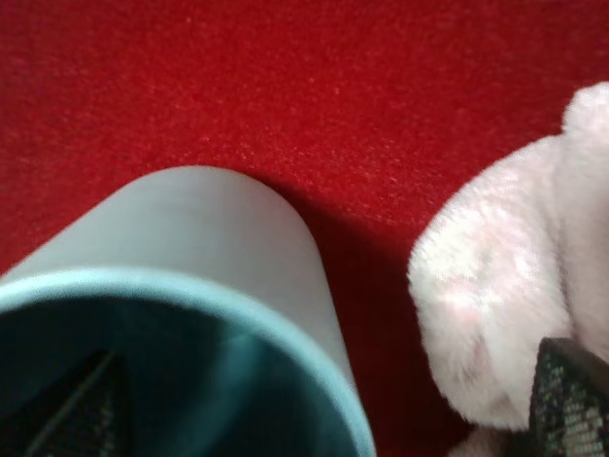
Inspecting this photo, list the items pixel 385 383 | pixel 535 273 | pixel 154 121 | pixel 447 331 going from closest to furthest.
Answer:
1. pixel 535 273
2. pixel 447 331
3. pixel 154 121
4. pixel 385 383

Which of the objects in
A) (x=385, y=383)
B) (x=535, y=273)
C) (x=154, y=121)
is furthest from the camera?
(x=385, y=383)

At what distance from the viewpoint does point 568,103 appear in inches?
7.23

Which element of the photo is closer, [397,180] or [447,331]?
[447,331]

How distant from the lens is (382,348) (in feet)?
0.67

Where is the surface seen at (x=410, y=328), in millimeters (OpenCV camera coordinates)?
(34, 32, 202)

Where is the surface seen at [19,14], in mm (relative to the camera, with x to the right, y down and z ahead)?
(-76, -57, 169)

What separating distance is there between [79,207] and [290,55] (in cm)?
7.5

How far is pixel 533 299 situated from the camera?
0.14 meters

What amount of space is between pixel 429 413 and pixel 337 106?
107 mm

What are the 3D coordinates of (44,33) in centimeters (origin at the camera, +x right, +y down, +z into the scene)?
(-6.9, -5.2, 17.1)

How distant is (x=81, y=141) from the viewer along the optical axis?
18.0cm

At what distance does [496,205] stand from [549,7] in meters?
0.07

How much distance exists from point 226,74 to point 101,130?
39 mm

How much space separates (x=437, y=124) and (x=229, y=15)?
0.218 ft

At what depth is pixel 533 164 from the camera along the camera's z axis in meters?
0.15

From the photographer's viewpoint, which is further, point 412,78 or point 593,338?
point 412,78

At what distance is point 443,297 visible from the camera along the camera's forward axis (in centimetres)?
15.7

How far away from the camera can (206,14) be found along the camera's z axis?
0.564ft

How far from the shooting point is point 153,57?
0.17 meters

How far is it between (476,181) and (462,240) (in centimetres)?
1.5

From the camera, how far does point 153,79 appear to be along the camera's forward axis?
17.6cm
